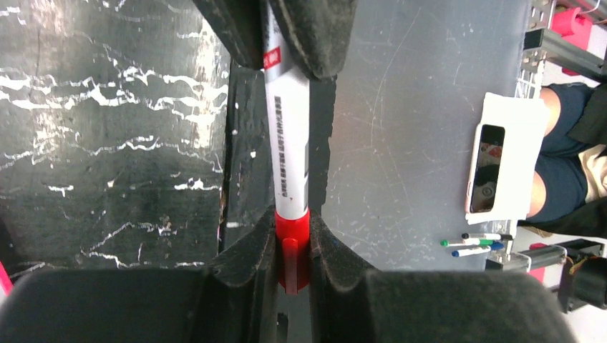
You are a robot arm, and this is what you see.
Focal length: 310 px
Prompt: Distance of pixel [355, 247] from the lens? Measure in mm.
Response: Maybe 411 millimetres.

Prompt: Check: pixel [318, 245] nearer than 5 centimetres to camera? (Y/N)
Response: N

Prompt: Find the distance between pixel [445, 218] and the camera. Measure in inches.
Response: Roughly 19.6 inches.

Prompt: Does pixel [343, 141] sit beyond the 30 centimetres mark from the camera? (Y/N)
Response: Y

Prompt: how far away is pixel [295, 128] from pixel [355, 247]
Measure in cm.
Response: Close to 36.2 centimetres.

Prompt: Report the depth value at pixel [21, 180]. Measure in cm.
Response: I'd say 23.6 centimetres.

